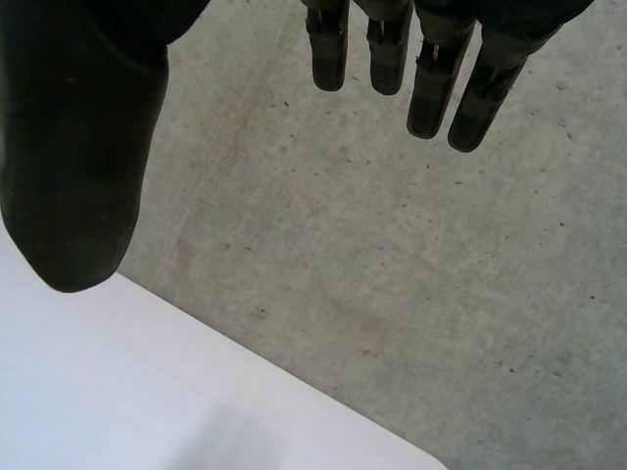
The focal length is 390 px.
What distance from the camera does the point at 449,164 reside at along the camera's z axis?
63.9 cm

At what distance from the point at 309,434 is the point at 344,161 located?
439 millimetres

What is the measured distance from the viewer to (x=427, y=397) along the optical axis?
2.245 feet

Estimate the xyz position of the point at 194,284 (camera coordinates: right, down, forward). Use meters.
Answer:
(-0.216, 0.099, 0.722)

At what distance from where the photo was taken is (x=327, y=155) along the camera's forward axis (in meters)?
0.67

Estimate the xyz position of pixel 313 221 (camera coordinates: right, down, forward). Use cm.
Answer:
(0.7, -1.8, 68.0)

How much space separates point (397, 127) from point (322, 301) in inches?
12.84

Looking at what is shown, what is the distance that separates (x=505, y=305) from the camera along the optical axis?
649 millimetres

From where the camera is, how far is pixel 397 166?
25.66 inches

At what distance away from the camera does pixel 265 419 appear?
21.96 inches

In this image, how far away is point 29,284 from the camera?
56.7 centimetres

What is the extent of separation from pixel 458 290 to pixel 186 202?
506mm

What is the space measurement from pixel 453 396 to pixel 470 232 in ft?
0.96

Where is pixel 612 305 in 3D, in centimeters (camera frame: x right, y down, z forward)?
(49.4, 12.0, 62.4)

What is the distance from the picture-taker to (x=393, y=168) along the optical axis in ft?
2.14

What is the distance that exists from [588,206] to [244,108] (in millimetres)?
592

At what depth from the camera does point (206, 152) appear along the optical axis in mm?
693

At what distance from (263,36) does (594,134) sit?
56.2cm
